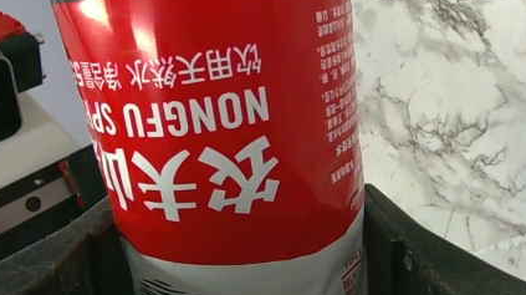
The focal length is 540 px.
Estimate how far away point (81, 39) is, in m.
0.094
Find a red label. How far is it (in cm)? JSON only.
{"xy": [210, 52], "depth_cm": 8.7}
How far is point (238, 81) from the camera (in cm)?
8.9
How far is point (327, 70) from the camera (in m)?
0.098
